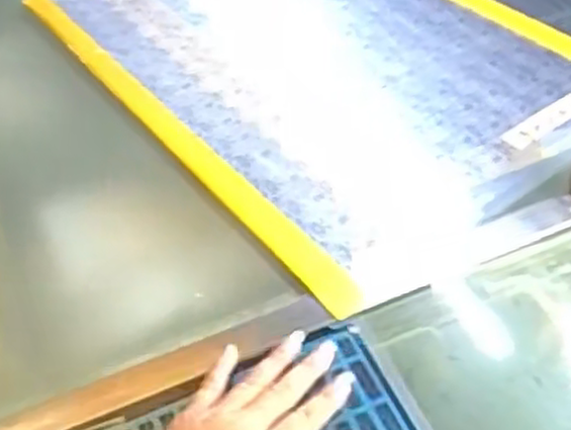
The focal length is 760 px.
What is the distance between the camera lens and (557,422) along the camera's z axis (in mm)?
500

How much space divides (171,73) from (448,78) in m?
0.293

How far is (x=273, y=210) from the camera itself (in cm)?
65.4

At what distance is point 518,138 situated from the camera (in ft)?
2.229

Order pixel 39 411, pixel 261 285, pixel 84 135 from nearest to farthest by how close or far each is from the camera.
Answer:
pixel 39 411
pixel 261 285
pixel 84 135

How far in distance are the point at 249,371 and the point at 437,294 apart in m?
0.157

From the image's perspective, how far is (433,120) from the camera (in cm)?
70.7

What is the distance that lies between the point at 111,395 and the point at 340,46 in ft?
1.440

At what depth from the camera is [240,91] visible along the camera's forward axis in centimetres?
77.2

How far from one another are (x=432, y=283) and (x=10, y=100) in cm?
49.2

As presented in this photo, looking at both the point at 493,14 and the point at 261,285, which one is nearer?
the point at 261,285

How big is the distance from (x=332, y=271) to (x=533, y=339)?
6.10 inches

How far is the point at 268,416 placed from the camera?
1.609 ft

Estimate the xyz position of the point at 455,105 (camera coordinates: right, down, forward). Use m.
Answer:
(0.163, -0.105, 0.723)

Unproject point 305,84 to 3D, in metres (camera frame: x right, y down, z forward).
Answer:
(0.020, -0.132, 0.762)

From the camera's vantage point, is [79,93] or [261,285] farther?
[79,93]

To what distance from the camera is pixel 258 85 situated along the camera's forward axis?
30.41 inches

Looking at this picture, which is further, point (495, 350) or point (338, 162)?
point (338, 162)

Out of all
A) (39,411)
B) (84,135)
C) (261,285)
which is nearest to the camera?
(39,411)

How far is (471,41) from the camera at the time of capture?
2.622 feet

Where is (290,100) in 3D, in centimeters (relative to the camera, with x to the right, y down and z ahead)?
(0.5, -11.3, 74.8)

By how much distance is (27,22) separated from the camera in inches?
34.94

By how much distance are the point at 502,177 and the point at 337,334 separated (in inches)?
8.35
